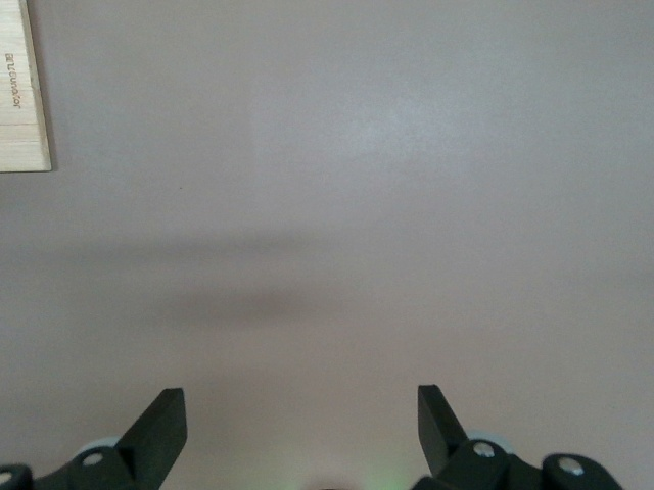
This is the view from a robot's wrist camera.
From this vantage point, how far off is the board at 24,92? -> 53.6 cm
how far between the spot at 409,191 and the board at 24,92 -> 55.2 cm
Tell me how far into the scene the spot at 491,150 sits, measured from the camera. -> 57.1 cm
